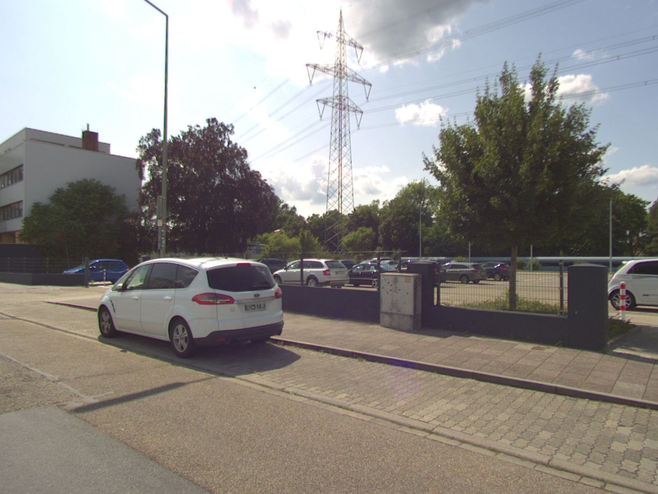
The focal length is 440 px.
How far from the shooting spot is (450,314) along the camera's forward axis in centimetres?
851

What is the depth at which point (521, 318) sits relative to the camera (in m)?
7.69

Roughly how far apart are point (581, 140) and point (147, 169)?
38907 mm

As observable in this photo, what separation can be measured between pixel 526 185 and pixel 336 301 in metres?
4.89

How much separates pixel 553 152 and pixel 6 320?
13921 mm

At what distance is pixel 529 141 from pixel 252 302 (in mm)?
6750

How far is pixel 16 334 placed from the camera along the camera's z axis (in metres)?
9.03

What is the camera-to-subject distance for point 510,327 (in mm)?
7726

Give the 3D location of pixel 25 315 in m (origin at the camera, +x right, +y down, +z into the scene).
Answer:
(-8.86, 1.94, 12.55)

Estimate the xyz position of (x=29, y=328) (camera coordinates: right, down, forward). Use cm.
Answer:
(-705, 185, 1013)

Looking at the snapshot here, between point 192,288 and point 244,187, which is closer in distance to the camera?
point 192,288

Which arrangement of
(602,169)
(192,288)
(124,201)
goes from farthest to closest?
(124,201)
(602,169)
(192,288)

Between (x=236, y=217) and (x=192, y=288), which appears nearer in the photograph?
(x=192, y=288)

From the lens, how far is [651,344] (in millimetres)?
7247

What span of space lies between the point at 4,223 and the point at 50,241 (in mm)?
10978

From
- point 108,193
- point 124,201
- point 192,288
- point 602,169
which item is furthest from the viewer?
point 124,201

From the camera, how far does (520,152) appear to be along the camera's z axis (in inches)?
386

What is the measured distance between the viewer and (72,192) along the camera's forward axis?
137 feet

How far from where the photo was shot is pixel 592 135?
945 cm

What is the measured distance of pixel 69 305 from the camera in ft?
47.9

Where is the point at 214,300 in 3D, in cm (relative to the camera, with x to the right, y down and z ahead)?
(-181, 83, 689)

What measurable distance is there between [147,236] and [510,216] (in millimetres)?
37985
